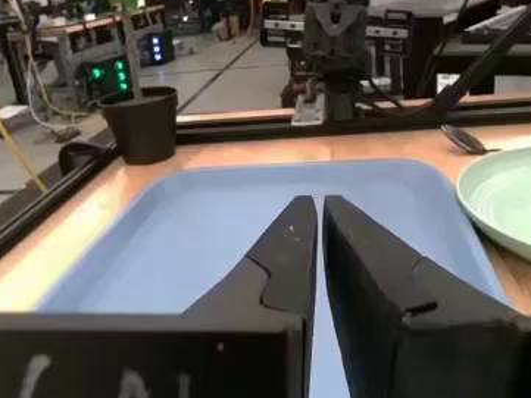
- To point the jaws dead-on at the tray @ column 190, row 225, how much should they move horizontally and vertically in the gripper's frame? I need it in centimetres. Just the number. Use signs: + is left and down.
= [10.2, 20.4]
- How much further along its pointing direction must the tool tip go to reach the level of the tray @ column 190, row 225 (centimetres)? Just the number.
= 35.4
